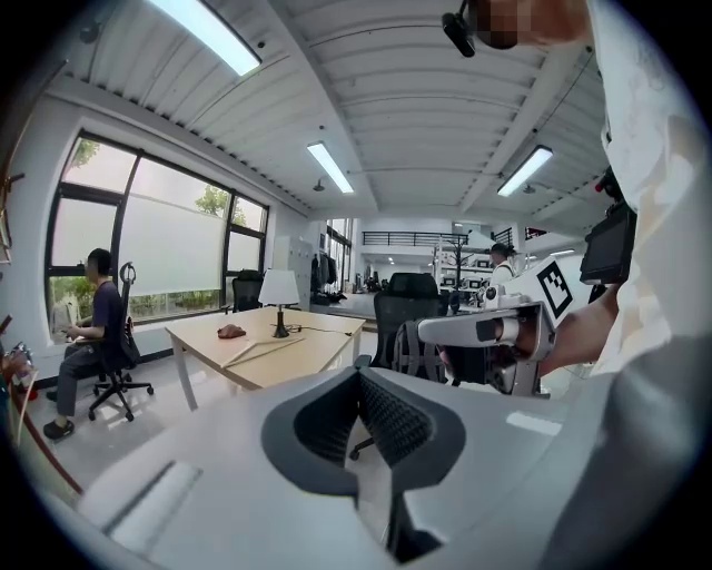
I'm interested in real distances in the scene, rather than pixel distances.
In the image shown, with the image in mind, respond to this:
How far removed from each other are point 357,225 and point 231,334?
4.773 meters

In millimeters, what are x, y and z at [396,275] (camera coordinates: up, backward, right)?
(51, -1151, 290)

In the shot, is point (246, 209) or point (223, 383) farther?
point (246, 209)

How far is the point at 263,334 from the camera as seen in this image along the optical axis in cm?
85.0

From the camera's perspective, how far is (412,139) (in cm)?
168.1

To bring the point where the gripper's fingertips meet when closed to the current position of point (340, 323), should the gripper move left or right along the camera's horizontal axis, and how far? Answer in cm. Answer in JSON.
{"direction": "left", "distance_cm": 11.3}

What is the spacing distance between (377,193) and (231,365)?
367.3 cm

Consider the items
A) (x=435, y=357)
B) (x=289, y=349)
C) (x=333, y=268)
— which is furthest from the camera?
(x=333, y=268)

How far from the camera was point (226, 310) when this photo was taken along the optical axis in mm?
1929

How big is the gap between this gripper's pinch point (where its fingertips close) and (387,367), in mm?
1100

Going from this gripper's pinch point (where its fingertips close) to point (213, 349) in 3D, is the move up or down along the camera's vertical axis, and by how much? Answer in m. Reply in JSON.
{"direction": "down", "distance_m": 0.239}

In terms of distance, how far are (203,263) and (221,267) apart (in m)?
0.348

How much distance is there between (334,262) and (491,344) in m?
4.784

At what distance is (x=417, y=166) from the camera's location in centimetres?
222.3

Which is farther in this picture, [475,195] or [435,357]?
[475,195]

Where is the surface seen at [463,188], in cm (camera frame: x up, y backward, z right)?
(177.8, -259.6, 203.9)

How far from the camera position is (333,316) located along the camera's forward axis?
1.409 metres

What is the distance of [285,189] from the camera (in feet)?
10.518

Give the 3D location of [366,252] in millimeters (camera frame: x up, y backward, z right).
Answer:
(948, -5100, 351)

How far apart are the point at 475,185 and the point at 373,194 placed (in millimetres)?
1898

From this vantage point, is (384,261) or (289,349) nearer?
(289,349)

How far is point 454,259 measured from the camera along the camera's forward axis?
290.6 centimetres

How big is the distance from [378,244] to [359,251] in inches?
24.49

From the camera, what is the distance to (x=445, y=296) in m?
1.072

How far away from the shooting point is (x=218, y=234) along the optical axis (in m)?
2.353

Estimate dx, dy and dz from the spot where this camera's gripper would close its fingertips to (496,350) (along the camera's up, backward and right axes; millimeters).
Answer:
(-26, -45, 159)

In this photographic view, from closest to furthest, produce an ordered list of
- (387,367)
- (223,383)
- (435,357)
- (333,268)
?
(435,357) < (387,367) < (223,383) < (333,268)
